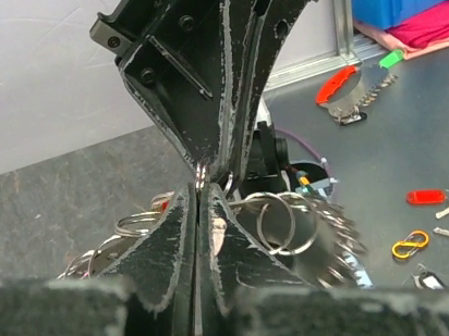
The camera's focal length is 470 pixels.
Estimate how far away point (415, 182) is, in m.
0.660
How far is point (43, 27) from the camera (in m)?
0.807
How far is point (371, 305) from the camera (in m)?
0.033
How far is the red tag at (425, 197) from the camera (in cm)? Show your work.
Real span ≈ 5.0 cm
Edges: (407, 197), (446, 197)
Span in the image = 446 − 407 = 39 px
Depth = focal length × real span ÷ span in the image = 470 × 5.0 ÷ 39 = 60.3 cm
